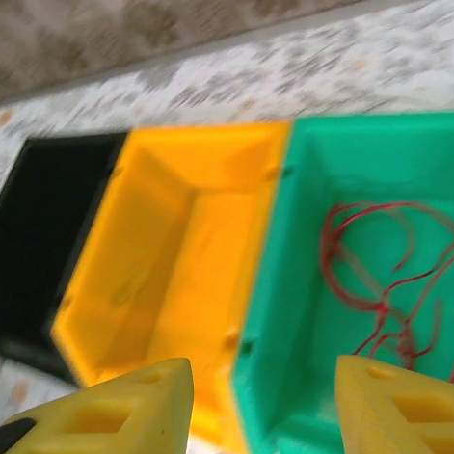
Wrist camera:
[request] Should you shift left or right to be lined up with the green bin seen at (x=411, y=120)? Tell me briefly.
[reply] Right, that's it.
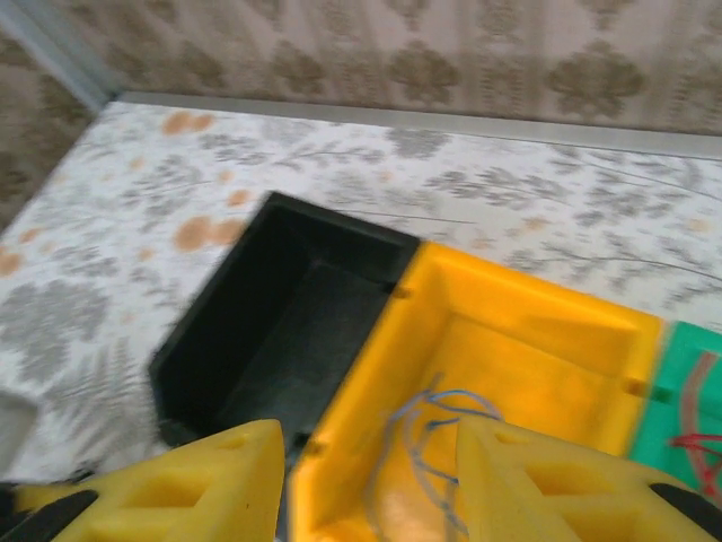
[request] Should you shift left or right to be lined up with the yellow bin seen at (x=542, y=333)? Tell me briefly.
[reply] Right, that's it.
